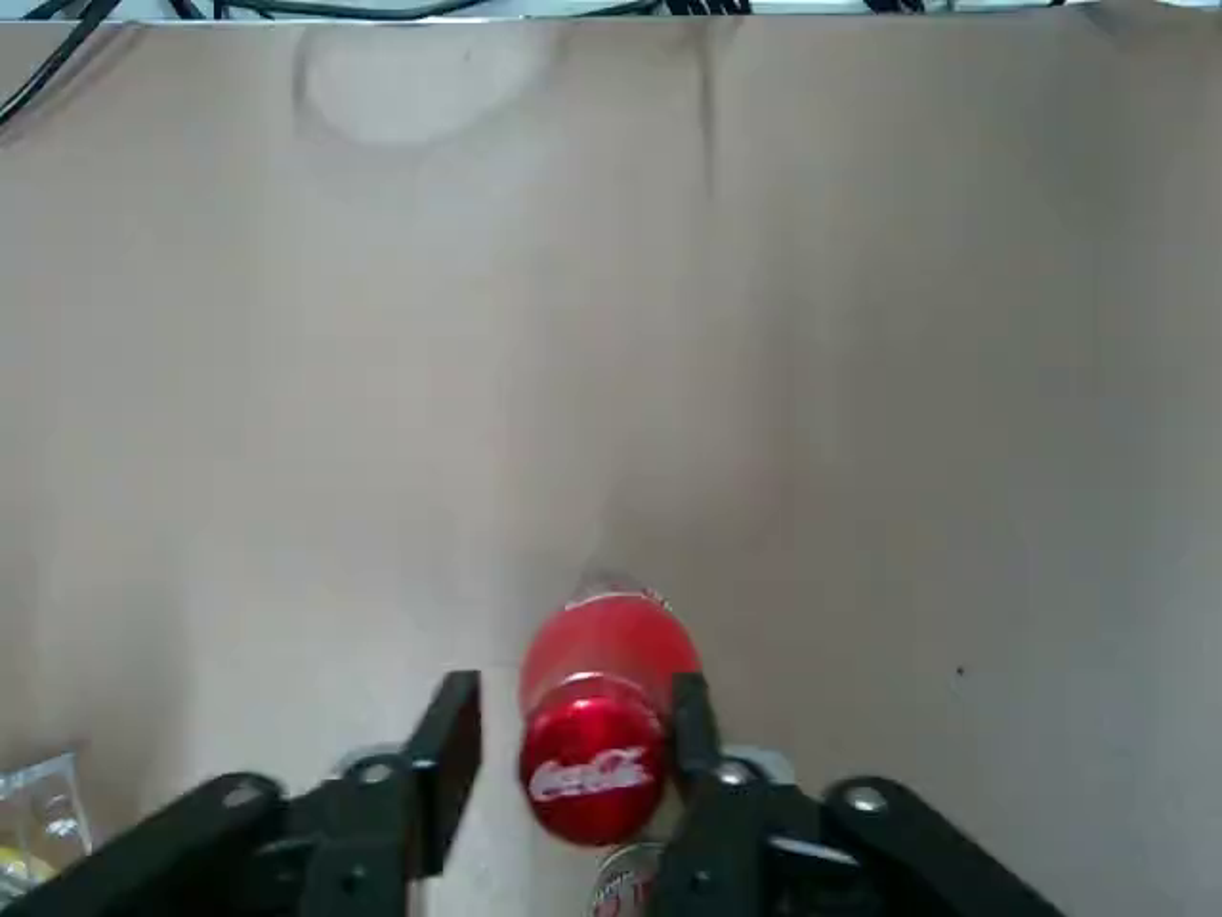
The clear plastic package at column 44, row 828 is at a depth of 31 cm.
